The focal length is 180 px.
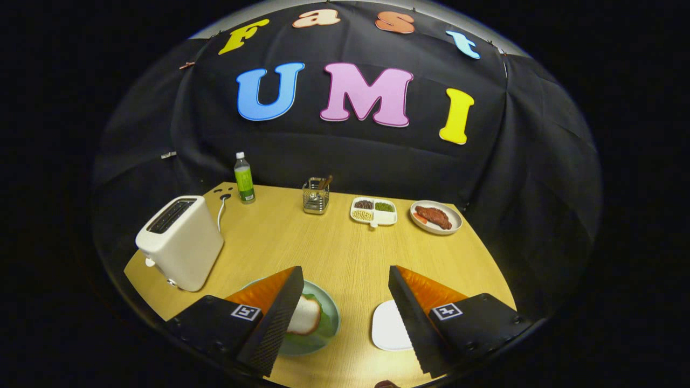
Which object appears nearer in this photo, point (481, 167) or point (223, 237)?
point (223, 237)

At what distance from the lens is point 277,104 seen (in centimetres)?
57.8

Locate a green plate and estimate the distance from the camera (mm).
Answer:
(324,329), 221 mm

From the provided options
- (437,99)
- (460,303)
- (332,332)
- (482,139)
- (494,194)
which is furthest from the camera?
(494,194)

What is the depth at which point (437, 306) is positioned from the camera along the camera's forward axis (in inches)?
2.95

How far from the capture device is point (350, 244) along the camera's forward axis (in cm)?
46.1

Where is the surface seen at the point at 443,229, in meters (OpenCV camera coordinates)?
(0.301, 0.106, 0.507)

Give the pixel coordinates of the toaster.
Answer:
(180, 242)

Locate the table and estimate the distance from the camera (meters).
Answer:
(334, 253), 0.426 meters

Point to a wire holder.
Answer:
(316,195)

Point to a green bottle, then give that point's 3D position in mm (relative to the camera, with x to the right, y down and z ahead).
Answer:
(244, 184), at (-392, -70, 573)

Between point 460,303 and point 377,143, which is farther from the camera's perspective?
point 377,143

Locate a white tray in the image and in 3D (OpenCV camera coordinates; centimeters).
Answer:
(388, 326), at (7.1, 26.3, 23.8)

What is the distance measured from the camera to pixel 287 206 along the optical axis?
0.619 meters

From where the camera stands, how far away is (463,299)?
0.067m

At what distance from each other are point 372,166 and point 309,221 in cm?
36.5

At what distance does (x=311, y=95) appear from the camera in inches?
22.00

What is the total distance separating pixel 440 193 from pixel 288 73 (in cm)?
91.8

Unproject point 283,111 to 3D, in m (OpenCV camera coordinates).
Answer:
(-0.269, -0.419, 0.597)

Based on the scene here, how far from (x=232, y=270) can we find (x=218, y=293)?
87 millimetres

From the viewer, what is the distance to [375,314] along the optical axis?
0.266 meters

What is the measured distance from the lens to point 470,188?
0.771 m

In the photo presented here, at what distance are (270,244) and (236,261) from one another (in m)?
0.112
